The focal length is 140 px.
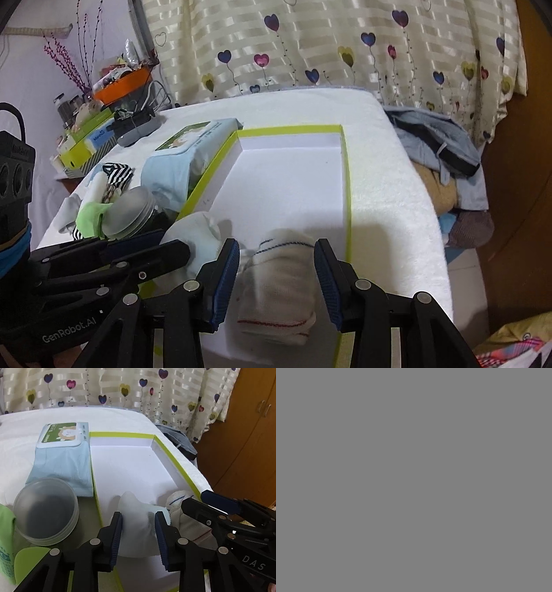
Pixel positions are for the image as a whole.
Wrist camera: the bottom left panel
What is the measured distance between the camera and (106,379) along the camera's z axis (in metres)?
0.494

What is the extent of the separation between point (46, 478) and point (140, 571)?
0.471 feet

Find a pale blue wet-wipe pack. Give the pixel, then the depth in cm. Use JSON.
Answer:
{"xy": [64, 454], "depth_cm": 14.5}

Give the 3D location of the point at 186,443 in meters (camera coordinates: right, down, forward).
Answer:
(0.272, -0.203, 0.712)

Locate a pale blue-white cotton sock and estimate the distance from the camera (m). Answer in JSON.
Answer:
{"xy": [137, 518], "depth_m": 0.120}

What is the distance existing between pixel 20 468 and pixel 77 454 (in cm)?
14.2

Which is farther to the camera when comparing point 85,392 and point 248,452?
point 248,452

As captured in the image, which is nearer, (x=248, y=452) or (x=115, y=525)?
(x=115, y=525)

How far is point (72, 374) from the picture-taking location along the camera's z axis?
16.97 inches

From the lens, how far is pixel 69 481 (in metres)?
0.148

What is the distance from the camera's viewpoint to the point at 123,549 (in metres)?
0.113

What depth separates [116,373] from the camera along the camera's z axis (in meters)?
0.501

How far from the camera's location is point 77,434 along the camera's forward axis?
0.563 ft

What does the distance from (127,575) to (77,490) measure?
0.115m

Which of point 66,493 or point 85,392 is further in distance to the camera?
point 85,392

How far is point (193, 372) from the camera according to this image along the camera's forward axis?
578 millimetres

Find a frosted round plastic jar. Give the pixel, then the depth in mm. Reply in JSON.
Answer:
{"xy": [46, 512], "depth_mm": 103}

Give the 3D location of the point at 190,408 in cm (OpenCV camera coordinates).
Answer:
(36.1, -49.2, 78.6)

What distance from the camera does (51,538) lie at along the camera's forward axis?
84 millimetres

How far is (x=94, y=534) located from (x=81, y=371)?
0.688 meters
